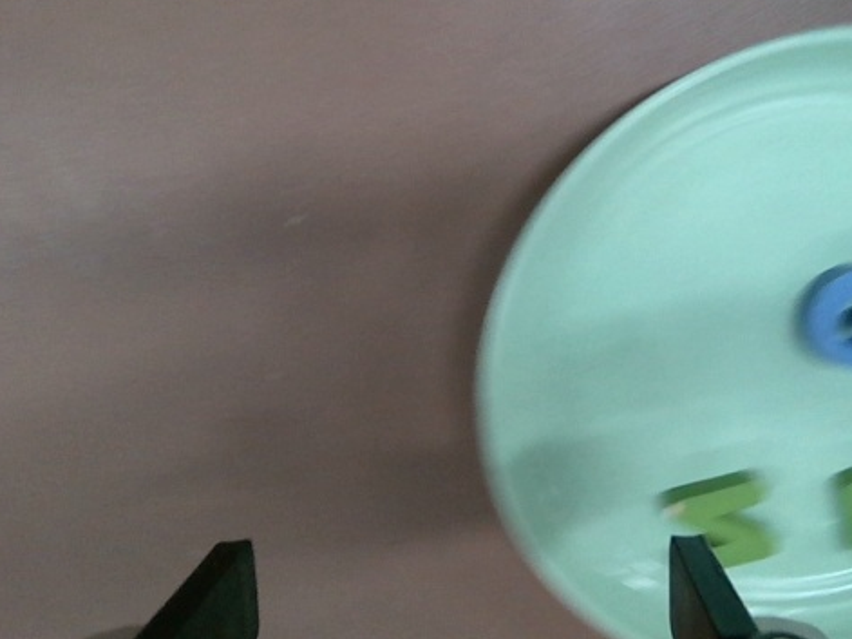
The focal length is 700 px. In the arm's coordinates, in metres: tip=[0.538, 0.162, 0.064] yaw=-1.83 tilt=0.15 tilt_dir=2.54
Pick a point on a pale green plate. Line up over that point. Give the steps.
Pale green plate: pixel (650, 312)
Going straight down, the gripper lands at: (484, 424)
Error right in the picture: about 0.051 m
Error up in the picture: about 0.041 m
Picture right, in the arm's axes = (cos(yaw), sin(yaw)) = (cos(-1.83), sin(-1.83)) = (-0.256, -0.967)
Picture up, in the arm's axes = (-sin(yaw), cos(yaw)) = (0.967, -0.256)
Move = error right * picture right + error up * picture up = 0.051 * (-0.256, -0.967) + 0.041 * (0.967, -0.256) = (0.027, -0.060) m
New position = tip + move = (0.538, 0.162) + (0.027, -0.060) = (0.565, 0.102) m
Distance to move = sqrt(0.027^2 + (-0.060)^2) = 0.066 m
Lined up to begin with (within 0.02 m)? 0.066 >= 0.02, so no
